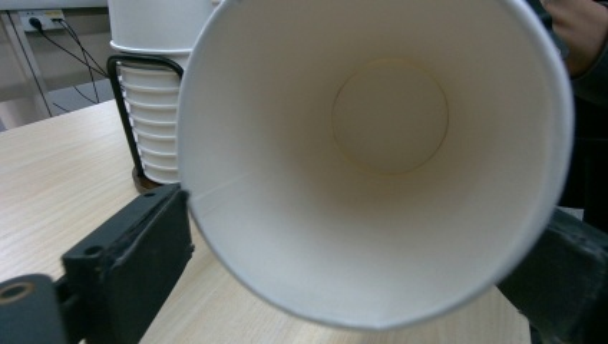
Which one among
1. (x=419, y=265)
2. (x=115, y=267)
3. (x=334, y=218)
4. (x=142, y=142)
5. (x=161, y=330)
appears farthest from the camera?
(x=142, y=142)

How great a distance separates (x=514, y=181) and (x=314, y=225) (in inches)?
2.48

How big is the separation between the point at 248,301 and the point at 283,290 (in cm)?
13.4

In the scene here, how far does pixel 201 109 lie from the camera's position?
0.094m

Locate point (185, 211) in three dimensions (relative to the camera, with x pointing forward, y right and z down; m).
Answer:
(0.085, -0.032, 0.011)

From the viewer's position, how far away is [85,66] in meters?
1.572

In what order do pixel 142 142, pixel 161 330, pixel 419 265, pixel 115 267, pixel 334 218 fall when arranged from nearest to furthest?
1. pixel 115 267
2. pixel 419 265
3. pixel 334 218
4. pixel 161 330
5. pixel 142 142

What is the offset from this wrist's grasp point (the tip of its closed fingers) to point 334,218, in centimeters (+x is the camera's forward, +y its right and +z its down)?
(0.4, 0.2, 1.0)

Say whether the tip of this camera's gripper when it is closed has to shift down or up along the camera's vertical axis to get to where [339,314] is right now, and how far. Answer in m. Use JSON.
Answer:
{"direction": "down", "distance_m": 0.029}

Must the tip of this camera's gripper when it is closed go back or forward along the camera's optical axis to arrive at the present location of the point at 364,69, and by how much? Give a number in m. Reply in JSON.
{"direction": "forward", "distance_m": 0.022}

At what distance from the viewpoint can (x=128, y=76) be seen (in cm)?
24.4

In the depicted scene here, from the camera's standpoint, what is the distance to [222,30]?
85 mm

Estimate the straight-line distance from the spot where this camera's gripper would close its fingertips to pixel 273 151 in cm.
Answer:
2.8

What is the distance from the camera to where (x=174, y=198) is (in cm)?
8.0

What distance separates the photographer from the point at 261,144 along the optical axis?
0.117 m

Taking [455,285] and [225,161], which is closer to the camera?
[455,285]

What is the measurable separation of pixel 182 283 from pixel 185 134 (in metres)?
0.159

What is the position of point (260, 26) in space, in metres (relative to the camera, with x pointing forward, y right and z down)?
(0.091, -0.013, -0.043)

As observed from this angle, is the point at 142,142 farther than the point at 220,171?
Yes

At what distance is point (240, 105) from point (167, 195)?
4.0 cm

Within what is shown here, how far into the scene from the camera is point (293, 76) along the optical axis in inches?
4.57

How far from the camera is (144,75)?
23.9 cm

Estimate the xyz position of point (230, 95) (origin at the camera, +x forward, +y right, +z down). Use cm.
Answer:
(10.0, -2.4, -2.5)

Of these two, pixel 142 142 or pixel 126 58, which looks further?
pixel 142 142

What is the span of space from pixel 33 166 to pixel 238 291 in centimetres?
28.8

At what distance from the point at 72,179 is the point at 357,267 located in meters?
0.334

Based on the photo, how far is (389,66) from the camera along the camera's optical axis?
0.133 m
